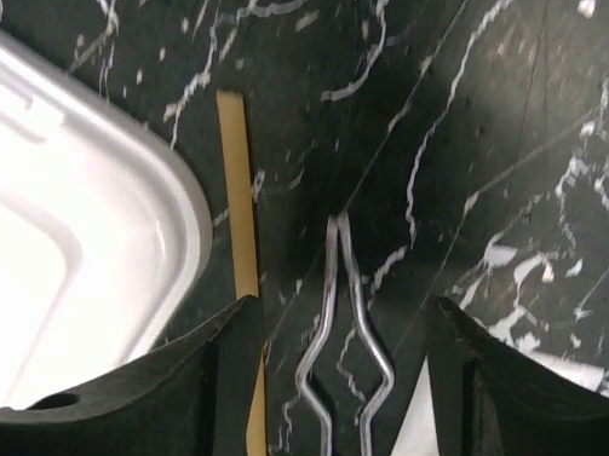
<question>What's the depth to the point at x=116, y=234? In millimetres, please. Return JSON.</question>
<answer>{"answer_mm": 174}</answer>
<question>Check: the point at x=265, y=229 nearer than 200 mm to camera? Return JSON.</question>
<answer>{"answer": true}</answer>
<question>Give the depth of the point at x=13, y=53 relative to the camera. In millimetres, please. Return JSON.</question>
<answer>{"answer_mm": 164}</answer>
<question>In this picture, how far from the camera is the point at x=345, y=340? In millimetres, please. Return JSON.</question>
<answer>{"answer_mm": 181}</answer>
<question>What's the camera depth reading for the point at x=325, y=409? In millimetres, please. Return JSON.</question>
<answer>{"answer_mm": 191}</answer>
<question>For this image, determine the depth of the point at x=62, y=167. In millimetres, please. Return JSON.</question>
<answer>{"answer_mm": 169}</answer>
